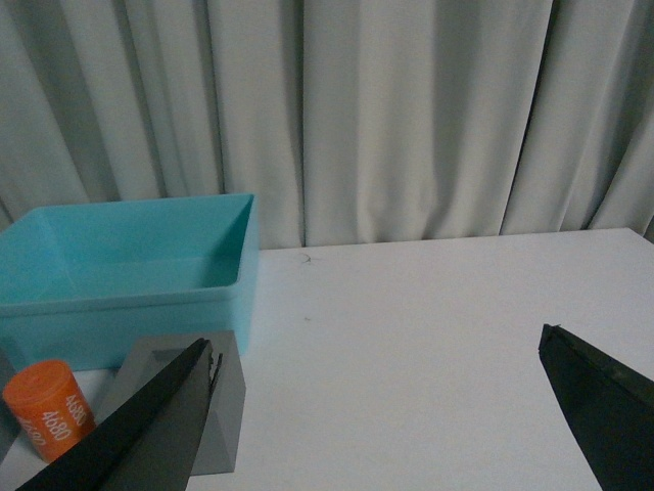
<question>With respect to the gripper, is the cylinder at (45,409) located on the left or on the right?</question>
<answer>Left</answer>
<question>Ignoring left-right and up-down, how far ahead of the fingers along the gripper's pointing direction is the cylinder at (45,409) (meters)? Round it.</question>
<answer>0.14 m</answer>
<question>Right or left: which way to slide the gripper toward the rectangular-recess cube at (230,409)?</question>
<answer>Left</answer>
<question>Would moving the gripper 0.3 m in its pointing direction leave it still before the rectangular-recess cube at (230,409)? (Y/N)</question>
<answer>N</answer>
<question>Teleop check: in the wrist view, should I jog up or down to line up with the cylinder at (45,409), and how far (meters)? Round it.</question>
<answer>Down 0.20 m</answer>
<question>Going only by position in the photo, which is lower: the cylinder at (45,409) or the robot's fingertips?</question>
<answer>The cylinder at (45,409)</answer>
